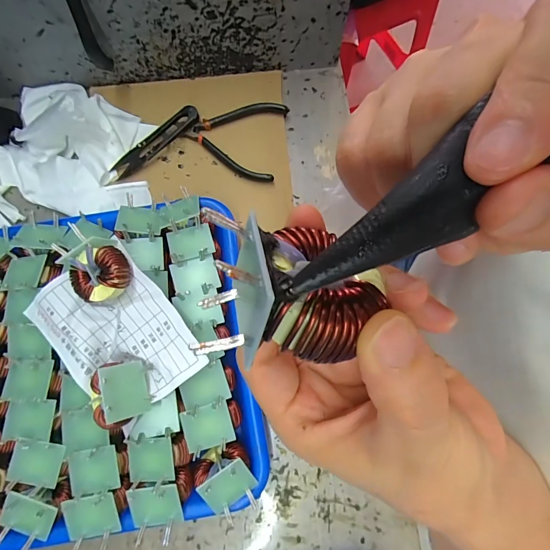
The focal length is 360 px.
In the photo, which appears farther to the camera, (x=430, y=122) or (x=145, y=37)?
(x=145, y=37)

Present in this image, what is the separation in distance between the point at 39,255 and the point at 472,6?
163.6 centimetres

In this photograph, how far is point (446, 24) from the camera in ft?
4.254

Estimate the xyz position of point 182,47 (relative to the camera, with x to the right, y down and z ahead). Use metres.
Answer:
(-0.091, -0.222, 0.348)

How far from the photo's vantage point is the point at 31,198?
13.69 inches

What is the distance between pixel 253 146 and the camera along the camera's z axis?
359 mm

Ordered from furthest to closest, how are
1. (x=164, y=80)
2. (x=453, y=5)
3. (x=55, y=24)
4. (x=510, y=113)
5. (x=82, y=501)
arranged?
(x=453, y=5), (x=164, y=80), (x=55, y=24), (x=82, y=501), (x=510, y=113)

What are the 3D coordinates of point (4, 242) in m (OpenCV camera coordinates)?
(-0.230, -0.028, 0.303)

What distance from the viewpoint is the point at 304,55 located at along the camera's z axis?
37.4 centimetres

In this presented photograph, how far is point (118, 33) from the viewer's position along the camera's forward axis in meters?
0.326

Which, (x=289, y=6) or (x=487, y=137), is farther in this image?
(x=289, y=6)

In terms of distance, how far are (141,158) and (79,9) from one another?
0.396 feet

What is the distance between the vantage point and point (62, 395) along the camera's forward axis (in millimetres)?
271

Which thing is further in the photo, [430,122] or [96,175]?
[96,175]

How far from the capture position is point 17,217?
342mm

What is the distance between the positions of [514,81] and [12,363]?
334 millimetres

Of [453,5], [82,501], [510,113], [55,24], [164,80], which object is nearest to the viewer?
[510,113]

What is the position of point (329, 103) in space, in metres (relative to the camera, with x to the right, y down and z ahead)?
(0.058, -0.183, 0.382)

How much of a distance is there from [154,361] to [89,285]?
0.072 meters

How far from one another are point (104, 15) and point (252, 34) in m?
0.131

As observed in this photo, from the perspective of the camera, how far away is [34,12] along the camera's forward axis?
298mm

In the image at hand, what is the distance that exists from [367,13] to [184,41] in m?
0.543

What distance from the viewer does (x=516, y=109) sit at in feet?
0.238
